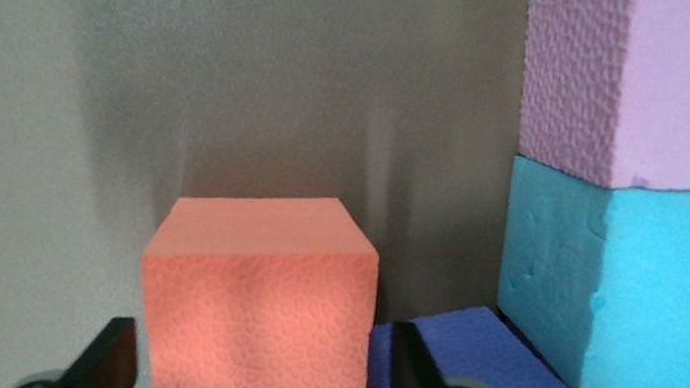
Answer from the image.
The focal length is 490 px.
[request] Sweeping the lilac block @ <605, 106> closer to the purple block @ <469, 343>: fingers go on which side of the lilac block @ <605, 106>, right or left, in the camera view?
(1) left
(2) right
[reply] 2
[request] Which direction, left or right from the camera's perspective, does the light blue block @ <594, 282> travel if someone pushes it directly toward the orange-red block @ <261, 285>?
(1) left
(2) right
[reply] 1
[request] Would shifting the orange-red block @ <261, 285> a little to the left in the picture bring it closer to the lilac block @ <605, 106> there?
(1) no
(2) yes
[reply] 1
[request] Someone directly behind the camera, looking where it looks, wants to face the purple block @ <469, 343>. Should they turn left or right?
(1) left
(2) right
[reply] 2
